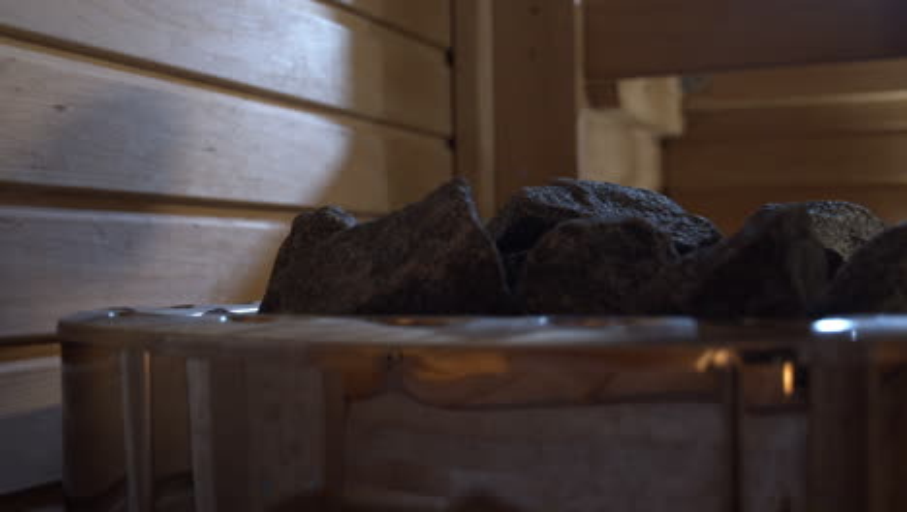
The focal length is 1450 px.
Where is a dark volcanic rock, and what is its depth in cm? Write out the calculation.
Position in the image: (402, 264)
Endpoints: (272, 286), (495, 249)
Span in the image = sqrt((495 - 272)**2 + (286 - 249)**2) = 226 px
Real span ~ 10.5 cm
Depth = focal length * real span / span in the image = 1450 * 10.5 / 226 = 67.4 cm
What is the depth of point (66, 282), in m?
0.802
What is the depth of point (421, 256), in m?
0.672
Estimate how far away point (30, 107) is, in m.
0.788
